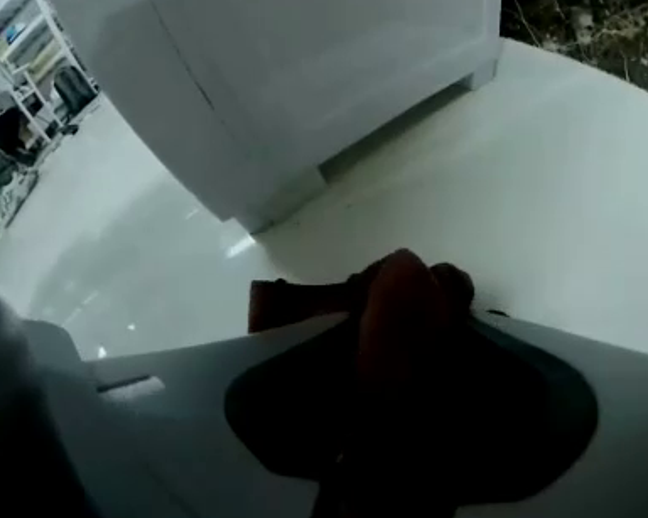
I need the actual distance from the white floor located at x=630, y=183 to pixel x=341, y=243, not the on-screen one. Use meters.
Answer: Roughly 0.212 m in a straight line.
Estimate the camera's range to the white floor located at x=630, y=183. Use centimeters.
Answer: I'd say 8.8 cm.
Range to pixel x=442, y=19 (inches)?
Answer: Approximately 4.4 in.
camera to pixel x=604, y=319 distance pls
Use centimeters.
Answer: It's about 8.5 cm away.
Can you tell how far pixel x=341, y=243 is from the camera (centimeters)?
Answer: I'd say 16.7 cm.
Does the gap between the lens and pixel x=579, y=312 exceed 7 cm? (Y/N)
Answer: Y
